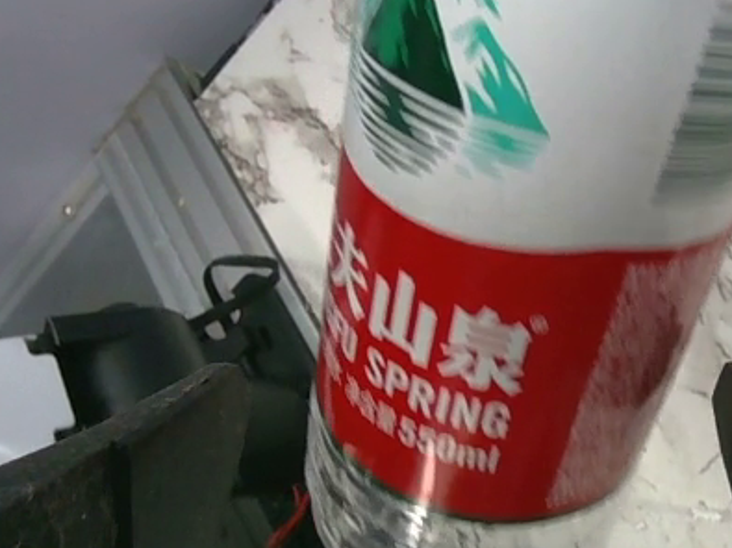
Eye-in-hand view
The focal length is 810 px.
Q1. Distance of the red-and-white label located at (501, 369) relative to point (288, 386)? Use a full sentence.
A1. The 3D distance between point (288, 386) and the red-and-white label located at (501, 369) comes to 360 mm.

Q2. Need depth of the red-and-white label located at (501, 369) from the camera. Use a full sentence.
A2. The estimated depth of the red-and-white label located at (501, 369) from the camera is 108 mm.

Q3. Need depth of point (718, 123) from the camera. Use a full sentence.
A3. By my estimate, point (718, 123) is 91 mm from the camera.

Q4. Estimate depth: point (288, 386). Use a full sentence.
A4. Point (288, 386) has a depth from the camera of 460 mm.

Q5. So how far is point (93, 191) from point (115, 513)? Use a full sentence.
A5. Point (115, 513) lies at a distance from point (93, 191) of about 551 mm.

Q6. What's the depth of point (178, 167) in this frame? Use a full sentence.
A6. In this image, the depth of point (178, 167) is roughly 571 mm.

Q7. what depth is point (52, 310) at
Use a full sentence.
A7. Point (52, 310) is at a depth of 631 mm.

